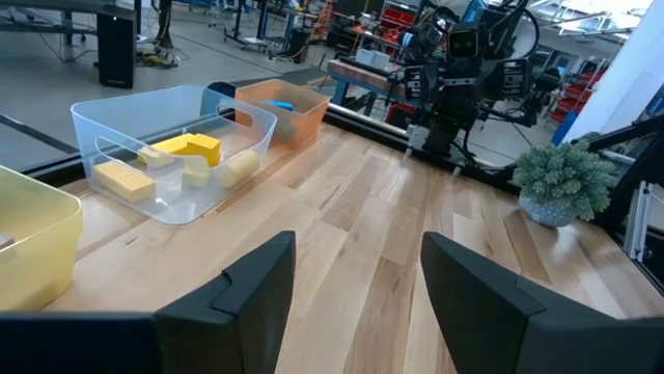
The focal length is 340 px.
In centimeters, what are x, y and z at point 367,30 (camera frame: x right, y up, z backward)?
(37.3, 177.0, -371.9)

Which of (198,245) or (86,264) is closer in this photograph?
(86,264)

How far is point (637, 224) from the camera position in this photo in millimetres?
602

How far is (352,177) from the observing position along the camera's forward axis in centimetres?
54.5

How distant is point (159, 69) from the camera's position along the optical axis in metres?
3.831

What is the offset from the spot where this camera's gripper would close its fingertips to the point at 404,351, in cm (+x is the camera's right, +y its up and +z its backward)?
(4.7, -11.3, -16.5)

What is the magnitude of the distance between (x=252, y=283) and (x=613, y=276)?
61.7 cm

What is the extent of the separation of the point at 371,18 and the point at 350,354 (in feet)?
13.142

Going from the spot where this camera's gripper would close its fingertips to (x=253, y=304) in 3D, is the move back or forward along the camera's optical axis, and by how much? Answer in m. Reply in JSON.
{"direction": "back", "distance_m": 0.044}

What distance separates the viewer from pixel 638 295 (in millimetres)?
464

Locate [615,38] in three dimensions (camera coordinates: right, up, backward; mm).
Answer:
(2753, 1477, -3252)

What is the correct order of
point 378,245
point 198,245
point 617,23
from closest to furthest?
point 198,245
point 378,245
point 617,23

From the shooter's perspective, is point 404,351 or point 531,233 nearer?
point 404,351

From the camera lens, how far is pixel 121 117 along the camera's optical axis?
36.8 cm

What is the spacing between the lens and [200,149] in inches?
15.10

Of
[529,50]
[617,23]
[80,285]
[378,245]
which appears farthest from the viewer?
[617,23]

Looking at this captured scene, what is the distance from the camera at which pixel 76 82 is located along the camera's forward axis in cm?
293.6

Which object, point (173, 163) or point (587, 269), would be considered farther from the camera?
point (587, 269)

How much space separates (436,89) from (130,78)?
11.445 feet

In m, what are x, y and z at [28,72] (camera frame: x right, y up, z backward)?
(-2.584, 0.997, -2.814)

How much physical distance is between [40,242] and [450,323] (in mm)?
231

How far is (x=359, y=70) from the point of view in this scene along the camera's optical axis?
68.27 inches

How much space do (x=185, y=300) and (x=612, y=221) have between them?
0.829m

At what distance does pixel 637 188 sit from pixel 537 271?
0.366 meters

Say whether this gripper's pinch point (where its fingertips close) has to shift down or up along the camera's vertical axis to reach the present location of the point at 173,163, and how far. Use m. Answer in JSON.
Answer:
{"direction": "up", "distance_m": 0.042}

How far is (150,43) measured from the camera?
4.244 meters

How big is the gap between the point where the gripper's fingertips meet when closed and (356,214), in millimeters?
337
